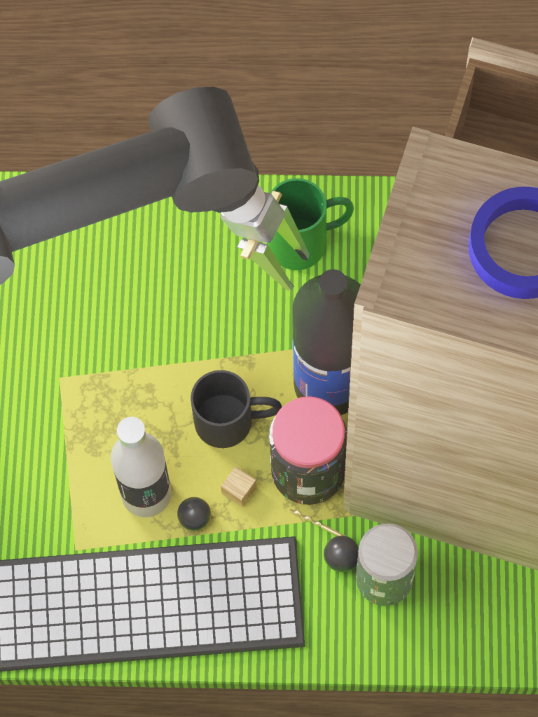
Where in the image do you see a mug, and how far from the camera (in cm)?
[226, 408], 250.4 cm

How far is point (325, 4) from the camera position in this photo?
369.2 centimetres

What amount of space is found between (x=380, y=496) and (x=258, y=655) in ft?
0.776

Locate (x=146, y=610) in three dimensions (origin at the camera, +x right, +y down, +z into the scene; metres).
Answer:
(-0.141, 0.291, 2.407)

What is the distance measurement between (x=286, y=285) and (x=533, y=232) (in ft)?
1.771

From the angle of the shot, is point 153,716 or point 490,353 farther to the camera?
point 153,716

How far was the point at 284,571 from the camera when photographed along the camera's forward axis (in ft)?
7.932

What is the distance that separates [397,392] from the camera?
2.030 m

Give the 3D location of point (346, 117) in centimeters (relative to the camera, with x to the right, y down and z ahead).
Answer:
(13.4, -41.8, 361.2)

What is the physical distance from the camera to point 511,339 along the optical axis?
6.072 feet

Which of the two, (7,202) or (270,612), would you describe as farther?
(270,612)

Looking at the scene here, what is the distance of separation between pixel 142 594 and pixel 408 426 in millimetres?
463

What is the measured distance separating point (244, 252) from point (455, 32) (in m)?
1.480

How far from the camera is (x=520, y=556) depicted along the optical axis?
2400mm

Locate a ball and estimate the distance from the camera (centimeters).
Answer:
(341, 553), 239.8 centimeters

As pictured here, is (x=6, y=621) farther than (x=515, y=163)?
Yes

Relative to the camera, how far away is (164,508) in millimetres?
2464

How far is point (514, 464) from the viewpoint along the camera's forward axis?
83.32 inches

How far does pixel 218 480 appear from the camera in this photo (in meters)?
2.476
